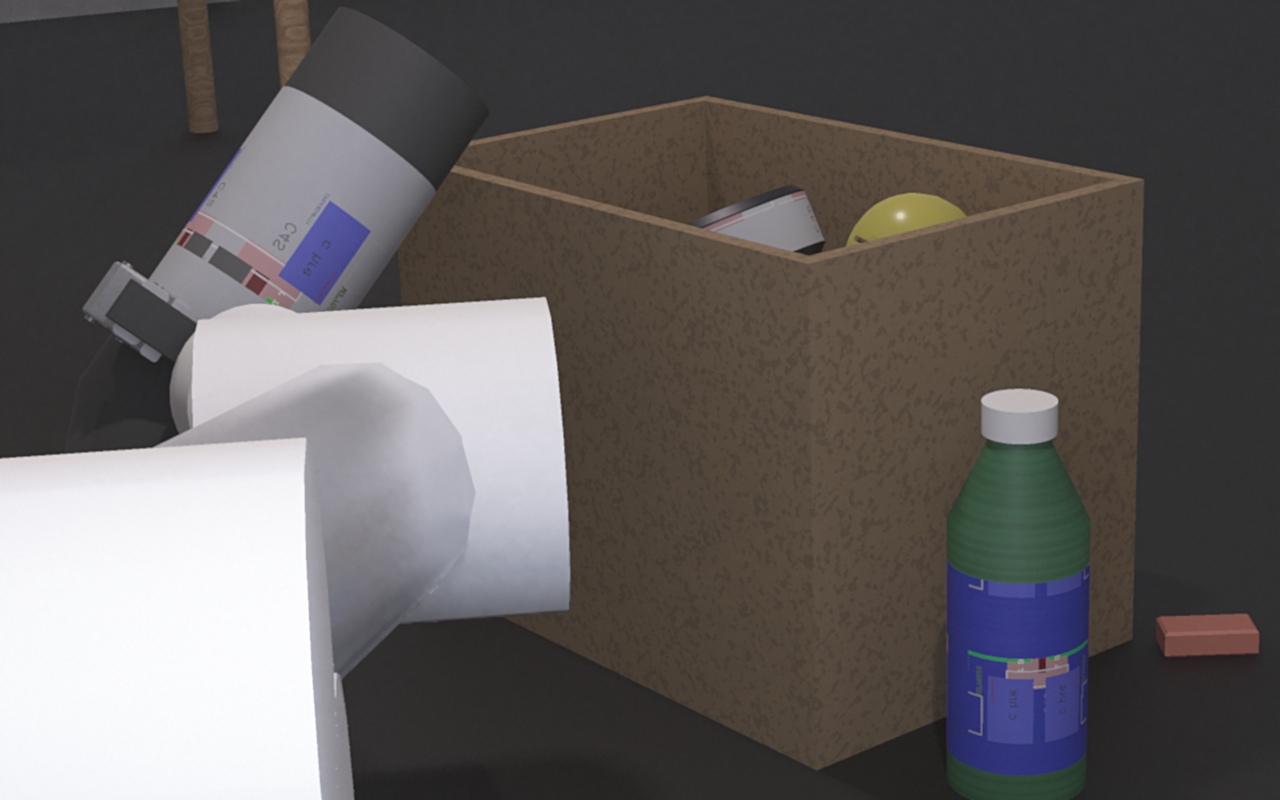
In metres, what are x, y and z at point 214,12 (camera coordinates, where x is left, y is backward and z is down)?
(0.551, -3.150, -0.501)

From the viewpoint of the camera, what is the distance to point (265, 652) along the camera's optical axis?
0.495 m

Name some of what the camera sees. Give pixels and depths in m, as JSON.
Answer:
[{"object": "block", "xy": [1207, 635], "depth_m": 1.115}]

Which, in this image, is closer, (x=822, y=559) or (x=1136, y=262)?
(x=822, y=559)

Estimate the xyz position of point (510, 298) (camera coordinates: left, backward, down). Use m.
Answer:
(0.060, -1.128, -0.047)

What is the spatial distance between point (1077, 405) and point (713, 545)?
176mm

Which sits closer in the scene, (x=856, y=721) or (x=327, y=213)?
(x=327, y=213)

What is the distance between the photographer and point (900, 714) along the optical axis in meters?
1.050

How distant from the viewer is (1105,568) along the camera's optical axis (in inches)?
43.97

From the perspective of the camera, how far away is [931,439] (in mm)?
1024

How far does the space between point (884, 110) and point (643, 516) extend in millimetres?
1347

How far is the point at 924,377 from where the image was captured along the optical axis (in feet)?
3.324

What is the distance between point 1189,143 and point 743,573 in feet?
4.125

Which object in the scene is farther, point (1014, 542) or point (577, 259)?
point (577, 259)

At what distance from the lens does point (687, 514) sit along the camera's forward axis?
1.056 metres

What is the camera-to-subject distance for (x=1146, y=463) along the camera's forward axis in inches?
54.01

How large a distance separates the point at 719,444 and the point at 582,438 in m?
0.099

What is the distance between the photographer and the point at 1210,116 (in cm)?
227.9
